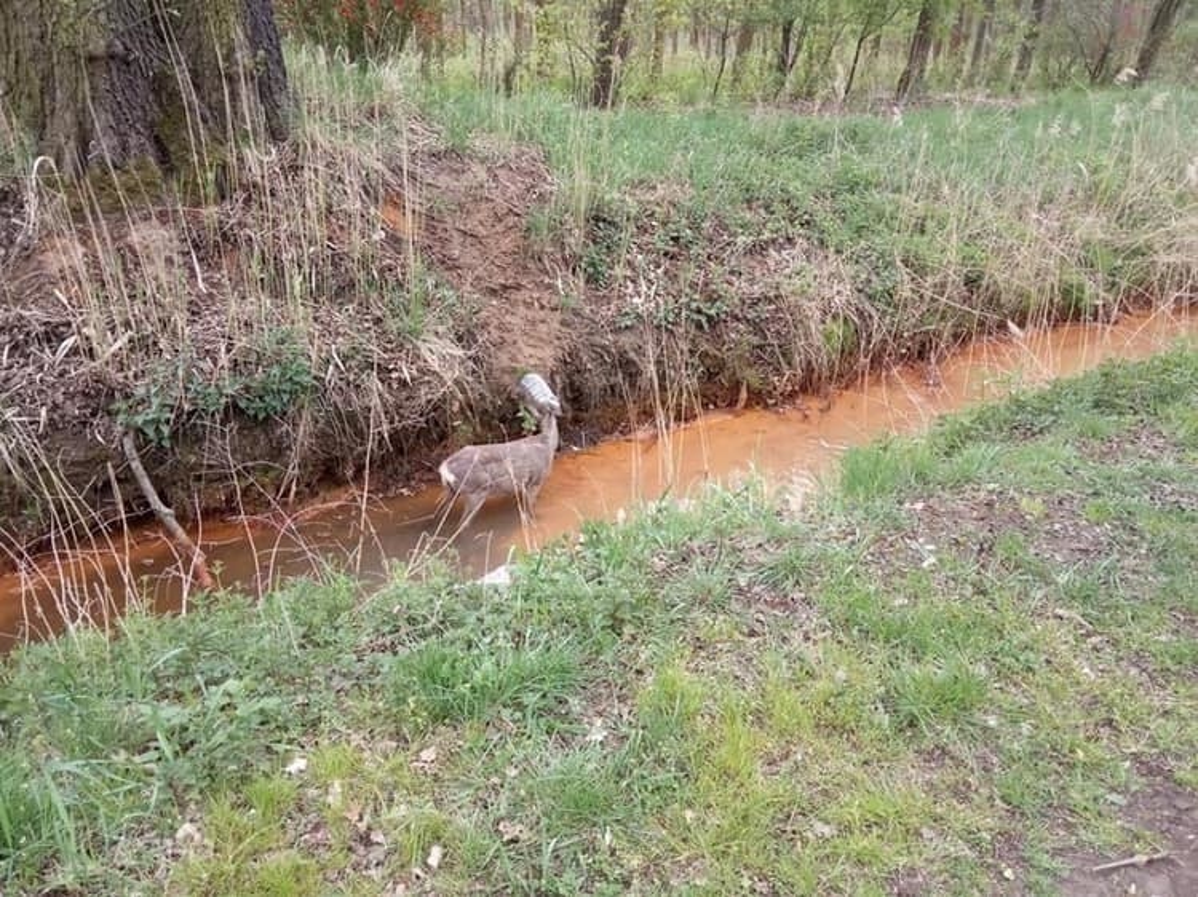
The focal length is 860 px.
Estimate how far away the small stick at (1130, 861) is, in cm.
212.5
